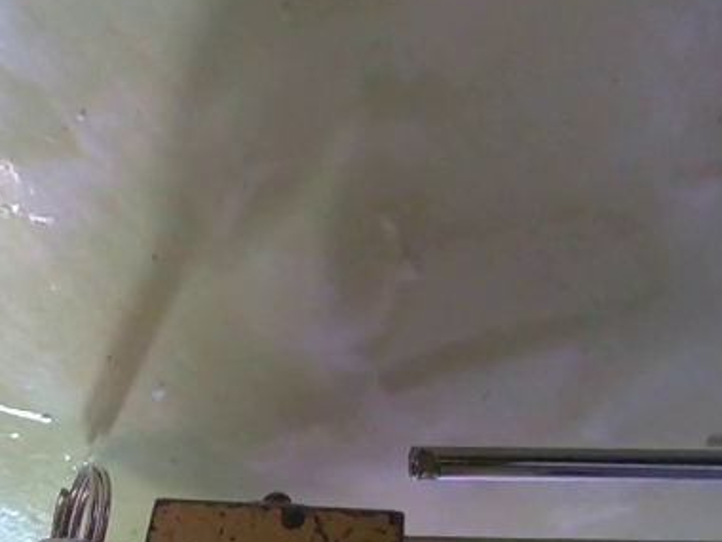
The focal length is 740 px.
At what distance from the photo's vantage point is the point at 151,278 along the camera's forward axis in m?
0.080

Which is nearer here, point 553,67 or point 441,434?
point 553,67

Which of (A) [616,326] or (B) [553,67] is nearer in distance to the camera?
(B) [553,67]

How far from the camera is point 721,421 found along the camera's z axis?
11.2cm

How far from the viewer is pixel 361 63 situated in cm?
7.2

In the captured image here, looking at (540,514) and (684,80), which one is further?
(540,514)

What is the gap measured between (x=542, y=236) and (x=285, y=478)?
0.048 metres

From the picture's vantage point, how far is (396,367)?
9.4 centimetres

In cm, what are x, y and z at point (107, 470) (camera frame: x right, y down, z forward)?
(-3.4, 2.7, 9.6)

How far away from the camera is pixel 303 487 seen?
4.11 inches

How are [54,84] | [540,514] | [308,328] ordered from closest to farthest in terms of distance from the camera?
[54,84] → [308,328] → [540,514]

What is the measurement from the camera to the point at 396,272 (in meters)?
0.086

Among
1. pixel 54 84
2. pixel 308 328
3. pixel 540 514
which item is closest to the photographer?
pixel 54 84

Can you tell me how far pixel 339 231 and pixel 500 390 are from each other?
0.114 feet

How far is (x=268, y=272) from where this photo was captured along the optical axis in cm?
8.3

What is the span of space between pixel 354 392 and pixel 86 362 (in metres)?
0.034

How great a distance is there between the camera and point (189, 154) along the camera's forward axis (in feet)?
0.240

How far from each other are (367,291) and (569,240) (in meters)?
0.024

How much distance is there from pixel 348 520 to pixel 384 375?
0.023 m

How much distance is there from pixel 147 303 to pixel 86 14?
0.103 ft

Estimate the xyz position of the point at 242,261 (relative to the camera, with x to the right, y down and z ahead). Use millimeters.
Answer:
(-13, -1, 81)

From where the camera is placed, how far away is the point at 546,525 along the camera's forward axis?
0.120 m

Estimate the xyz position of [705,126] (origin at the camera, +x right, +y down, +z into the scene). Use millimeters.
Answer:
(36, -15, 83)
